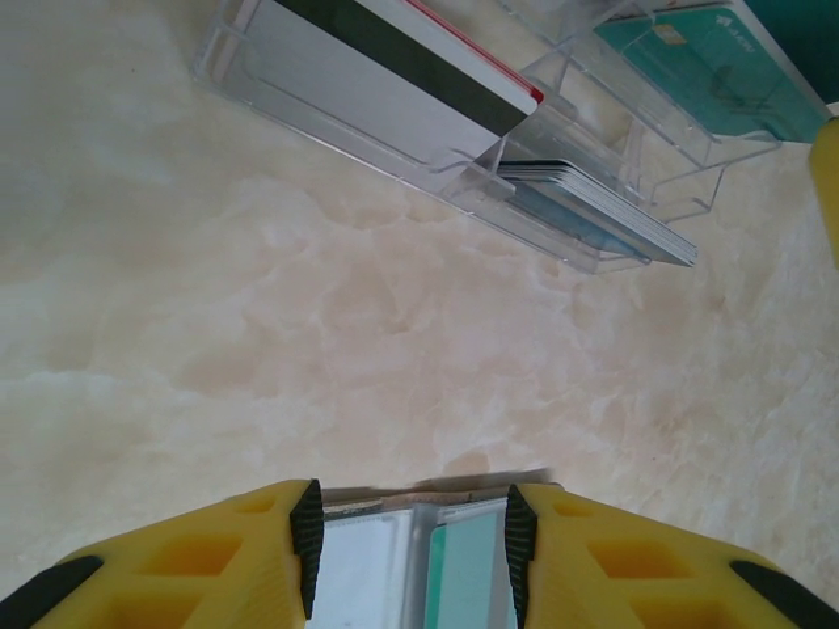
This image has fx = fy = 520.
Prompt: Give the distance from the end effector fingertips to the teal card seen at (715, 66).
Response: 172 mm

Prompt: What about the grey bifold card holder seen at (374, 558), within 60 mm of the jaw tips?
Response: no

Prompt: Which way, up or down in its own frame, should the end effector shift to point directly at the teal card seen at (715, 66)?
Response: up

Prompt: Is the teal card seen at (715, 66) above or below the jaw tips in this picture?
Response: above

